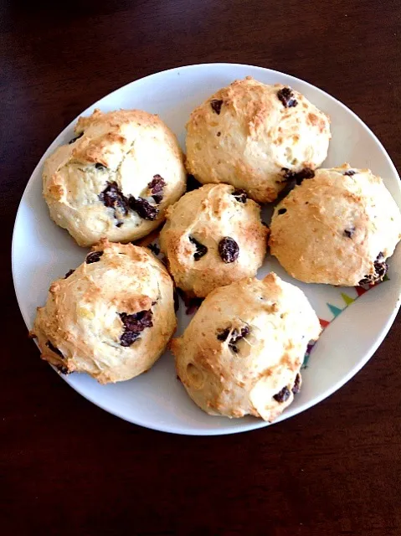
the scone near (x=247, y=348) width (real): 0.075 m
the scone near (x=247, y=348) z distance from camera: 0.387 m
